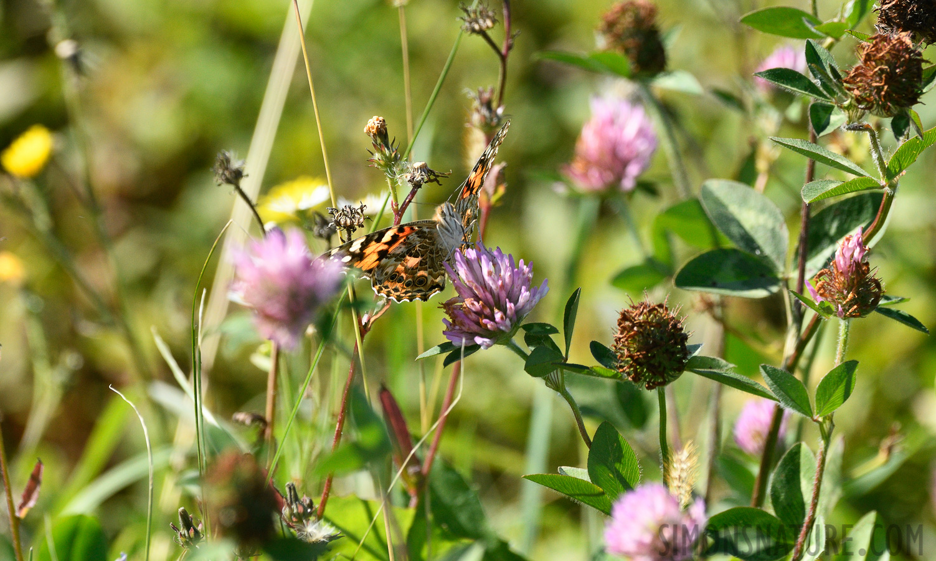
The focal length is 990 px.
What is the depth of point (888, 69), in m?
0.23
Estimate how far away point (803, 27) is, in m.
0.27
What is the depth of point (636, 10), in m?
0.35
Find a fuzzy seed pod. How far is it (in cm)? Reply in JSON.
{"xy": [651, 345], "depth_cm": 24.1}
